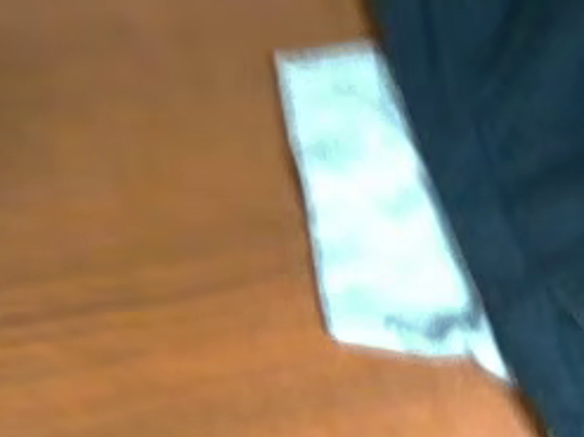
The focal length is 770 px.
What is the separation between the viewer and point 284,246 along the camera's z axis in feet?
1.26

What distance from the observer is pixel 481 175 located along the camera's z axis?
376 millimetres

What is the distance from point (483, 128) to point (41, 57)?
232mm

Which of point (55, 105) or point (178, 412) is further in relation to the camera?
point (55, 105)

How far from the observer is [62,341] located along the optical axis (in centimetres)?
37.4

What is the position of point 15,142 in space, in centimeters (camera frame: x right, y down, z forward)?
(-14.2, -3.8, 40.2)

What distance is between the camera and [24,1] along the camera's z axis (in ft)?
1.39

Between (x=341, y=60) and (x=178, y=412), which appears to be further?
(x=341, y=60)

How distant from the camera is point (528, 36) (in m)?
0.38

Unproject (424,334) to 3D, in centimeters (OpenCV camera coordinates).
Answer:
(6.4, 5.6, 36.7)

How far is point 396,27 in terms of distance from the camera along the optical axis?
40.2 cm

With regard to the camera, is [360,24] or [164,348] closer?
[164,348]

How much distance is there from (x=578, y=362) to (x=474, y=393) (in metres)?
0.05

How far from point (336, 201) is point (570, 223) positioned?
113 millimetres

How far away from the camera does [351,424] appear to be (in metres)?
0.36

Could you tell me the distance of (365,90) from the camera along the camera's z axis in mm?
399

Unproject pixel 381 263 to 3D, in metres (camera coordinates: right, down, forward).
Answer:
(0.045, 0.023, 0.377)

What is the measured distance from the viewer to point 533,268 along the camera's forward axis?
1.193 feet

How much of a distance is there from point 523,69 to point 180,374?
0.22 meters

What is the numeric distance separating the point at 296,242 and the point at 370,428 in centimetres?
9.8

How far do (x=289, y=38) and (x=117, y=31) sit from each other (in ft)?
0.30
